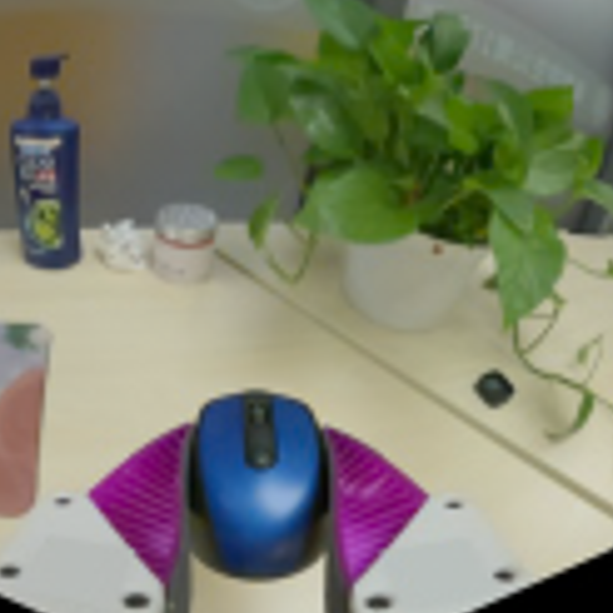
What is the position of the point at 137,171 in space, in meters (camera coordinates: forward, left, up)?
(0.601, 0.253, 0.202)

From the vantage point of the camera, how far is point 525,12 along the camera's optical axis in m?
0.652

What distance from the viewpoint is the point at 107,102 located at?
51.7cm

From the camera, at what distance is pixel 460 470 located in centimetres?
36.0

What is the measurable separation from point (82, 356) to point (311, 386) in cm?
21.4

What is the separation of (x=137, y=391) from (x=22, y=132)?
0.281 metres

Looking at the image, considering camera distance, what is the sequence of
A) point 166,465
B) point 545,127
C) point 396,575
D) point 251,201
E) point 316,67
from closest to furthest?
point 396,575, point 166,465, point 316,67, point 545,127, point 251,201

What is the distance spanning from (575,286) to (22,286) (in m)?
0.917

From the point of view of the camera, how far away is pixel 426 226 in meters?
0.430

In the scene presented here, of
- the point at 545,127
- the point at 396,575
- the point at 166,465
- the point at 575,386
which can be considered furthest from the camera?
the point at 575,386

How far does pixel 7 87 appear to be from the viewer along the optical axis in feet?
1.433

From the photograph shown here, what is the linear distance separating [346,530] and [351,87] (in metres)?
0.360

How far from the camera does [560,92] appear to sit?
1.074ft

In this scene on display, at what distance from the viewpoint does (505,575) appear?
72 millimetres

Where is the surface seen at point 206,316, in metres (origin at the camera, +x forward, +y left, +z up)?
(0.447, 0.103, -0.011)

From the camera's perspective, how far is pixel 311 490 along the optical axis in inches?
4.68

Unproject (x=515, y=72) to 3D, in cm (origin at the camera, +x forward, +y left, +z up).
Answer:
(73.8, -45.7, 47.1)

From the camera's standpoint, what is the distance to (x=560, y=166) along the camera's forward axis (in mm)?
364

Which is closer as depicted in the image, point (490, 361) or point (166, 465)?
point (166, 465)

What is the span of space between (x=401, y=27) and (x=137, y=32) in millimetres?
359

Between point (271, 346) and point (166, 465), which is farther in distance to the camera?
point (271, 346)

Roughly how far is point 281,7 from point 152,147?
28.6cm

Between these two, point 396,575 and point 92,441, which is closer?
point 396,575
